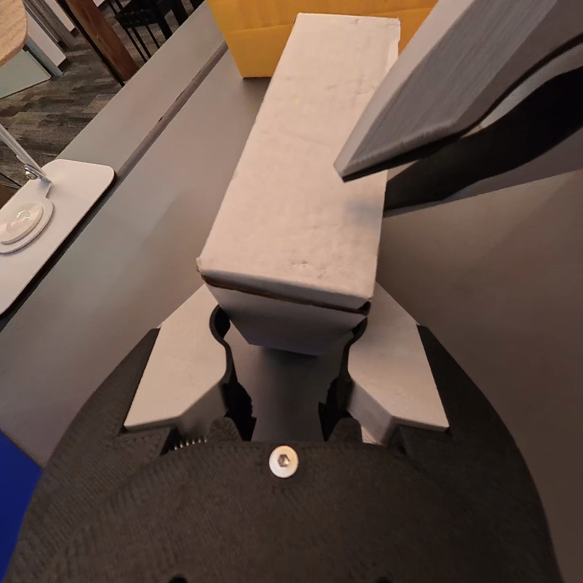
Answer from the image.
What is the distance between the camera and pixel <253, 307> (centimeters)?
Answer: I'd say 8.6 centimeters.
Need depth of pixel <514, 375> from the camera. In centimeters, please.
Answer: About 13.7 centimeters from the camera.
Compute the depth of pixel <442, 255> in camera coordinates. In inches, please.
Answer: Estimated at 6.9 inches.
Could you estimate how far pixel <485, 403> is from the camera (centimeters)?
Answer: 6.4 centimeters, roughly.
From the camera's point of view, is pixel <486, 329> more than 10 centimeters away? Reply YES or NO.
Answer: YES
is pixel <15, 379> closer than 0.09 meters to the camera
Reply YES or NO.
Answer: NO
